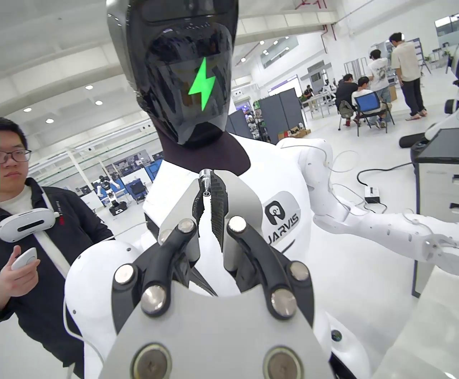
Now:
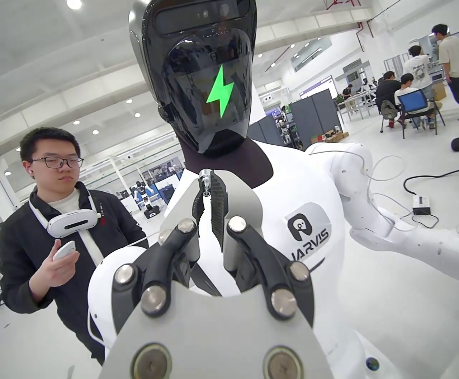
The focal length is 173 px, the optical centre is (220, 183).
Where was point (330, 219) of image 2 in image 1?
[299, 205]
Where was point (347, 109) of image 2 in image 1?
[310, 107]
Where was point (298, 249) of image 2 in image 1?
[274, 232]
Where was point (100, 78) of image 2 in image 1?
[54, 60]
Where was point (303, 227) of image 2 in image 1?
[278, 213]
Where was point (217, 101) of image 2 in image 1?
[199, 93]
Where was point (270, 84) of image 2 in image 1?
[240, 79]
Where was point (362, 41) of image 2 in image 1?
[326, 43]
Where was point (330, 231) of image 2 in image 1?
[299, 215]
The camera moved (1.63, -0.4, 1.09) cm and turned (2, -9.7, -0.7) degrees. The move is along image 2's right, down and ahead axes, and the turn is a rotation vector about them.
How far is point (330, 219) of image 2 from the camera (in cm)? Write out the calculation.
Match in image 1: (299, 205)
Lens distortion: too large to triangulate
Depth by eye ≈ 23.7 cm
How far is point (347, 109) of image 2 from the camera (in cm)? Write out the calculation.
Match in image 1: (310, 107)
Lens distortion: too large to triangulate
Depth by eye ≈ 456.5 cm
